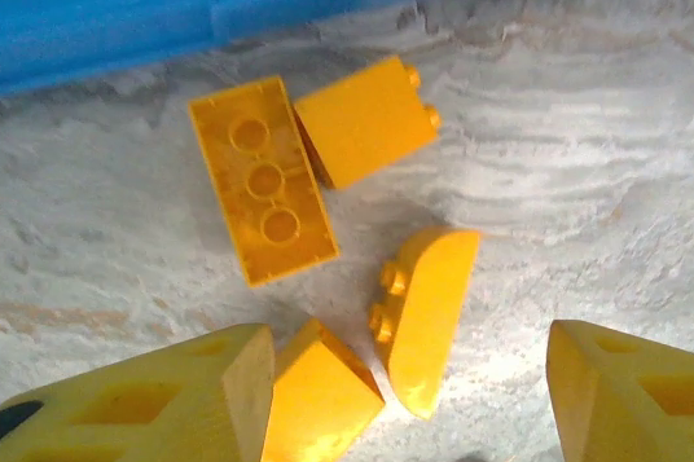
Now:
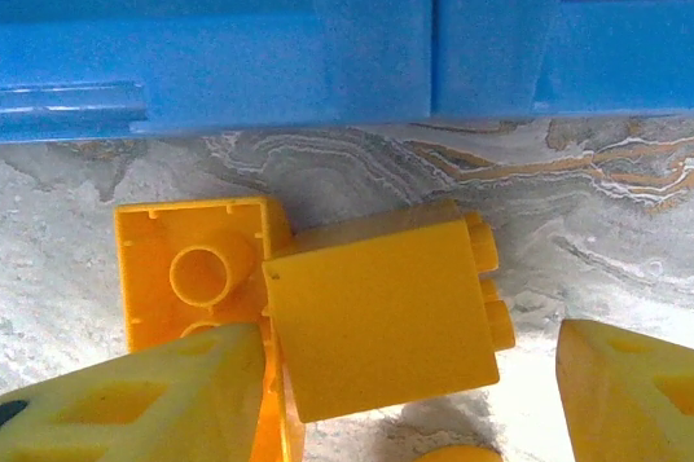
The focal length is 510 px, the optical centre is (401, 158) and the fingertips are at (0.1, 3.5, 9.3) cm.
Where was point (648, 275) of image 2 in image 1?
[502, 95]
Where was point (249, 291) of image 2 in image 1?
[281, 137]
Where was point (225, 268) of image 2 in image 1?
[264, 127]
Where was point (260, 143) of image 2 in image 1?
[253, 64]
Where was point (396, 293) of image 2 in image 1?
[373, 102]
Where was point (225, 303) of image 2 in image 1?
[269, 146]
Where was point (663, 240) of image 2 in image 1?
[504, 73]
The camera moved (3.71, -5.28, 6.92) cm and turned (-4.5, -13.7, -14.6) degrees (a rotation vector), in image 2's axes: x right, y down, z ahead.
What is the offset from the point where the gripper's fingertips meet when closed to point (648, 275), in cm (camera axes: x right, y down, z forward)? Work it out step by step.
Same point in image 1: (502, 95)
Lens distortion: small
Without the rotation = (502, 95) rotated by (4.5, 13.7, 14.6) degrees = (658, 94)
Parallax in y = 94 - 275 = -181 px
Pixels from centre = 94 - 158 = -64 px
Depth = (focal length × move down - pixels from centre × move ahead) / parallax = (510 × (-5.28) - (-64) × 6.92) / (-181) = (-2692.8 - (-442.88)) / (-181) = -2249.92 / (-181) = 12.4 cm
Right of the camera = (x - centre x) × depth / focal length = (648 - 401) × 12.4 / 510 = 6.0 cm
Down from the camera = (y - centre y) × depth / focal length = (275 - 158) × 12.4 / 510 = 2.8 cm
Offset = (right, down, depth) - fingertips = (6.0, 2.8, 12.4) - (0.1, 3.5, 9.3) = (5.9, -0.7, 3.1) cm
Between the fingers? no
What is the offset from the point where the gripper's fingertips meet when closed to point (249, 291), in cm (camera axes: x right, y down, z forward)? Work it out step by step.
Same point in image 1: (281, 137)
Lens distortion: small
Without the rotation = (281, 137) rotated by (4.5, 13.7, 14.6) degrees = (417, 84)
Parallax in y = 84 - 291 = -207 px
Pixels from centre = 84 - 158 = -74 px
Depth = (focal length × move down - pixels from centre × move ahead) / parallax = (510 × (-5.28) - (-74) × 6.92) / (-207) = (-2692.8 - (-512.08)) / (-207) = -2180.72 / (-207) = 10.5 cm
Right of the camera = (x - centre x) × depth / focal length = (249 - 401) × 10.5 / 510 = -3.1 cm
Down from the camera = (y - centre y) × depth / focal length = (291 - 158) × 10.5 / 510 = 2.7 cm
Offset = (right, down, depth) - fingertips = (-3.1, 2.7, 10.5) - (0.1, 3.5, 9.3) = (-3.2, -0.8, 1.2) cm
Between the fingers? maybe
